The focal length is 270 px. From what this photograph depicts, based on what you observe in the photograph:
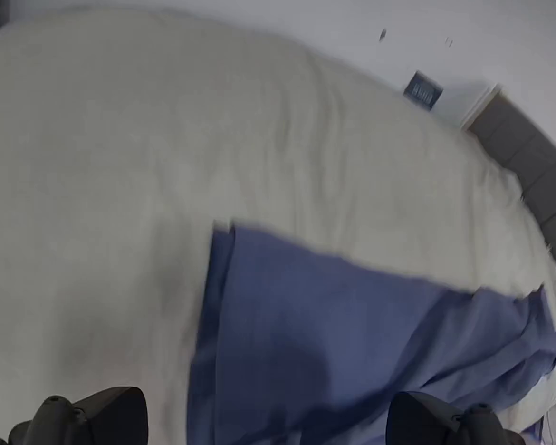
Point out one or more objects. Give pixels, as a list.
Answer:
- blue shirt [333,351]

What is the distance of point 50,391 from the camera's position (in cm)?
9.7

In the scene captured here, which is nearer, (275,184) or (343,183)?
(275,184)

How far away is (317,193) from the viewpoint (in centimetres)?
28.2

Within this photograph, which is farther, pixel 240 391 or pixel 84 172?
pixel 84 172

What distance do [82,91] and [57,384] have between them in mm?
336

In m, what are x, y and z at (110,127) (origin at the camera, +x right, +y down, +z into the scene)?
(-0.171, -0.107, 0.238)

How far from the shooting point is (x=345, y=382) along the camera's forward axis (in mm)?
161

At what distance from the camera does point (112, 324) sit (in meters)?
0.138

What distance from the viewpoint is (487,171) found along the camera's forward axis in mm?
737

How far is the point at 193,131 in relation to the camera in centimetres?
27.3

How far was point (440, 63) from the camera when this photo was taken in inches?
37.31

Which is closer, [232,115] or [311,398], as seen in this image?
[311,398]

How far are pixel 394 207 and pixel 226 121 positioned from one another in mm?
232

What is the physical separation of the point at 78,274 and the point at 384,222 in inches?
11.99

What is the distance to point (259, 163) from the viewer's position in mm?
276

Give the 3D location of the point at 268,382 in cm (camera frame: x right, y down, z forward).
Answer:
(-0.6, 9.7, 14.4)

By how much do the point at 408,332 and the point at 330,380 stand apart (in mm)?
95
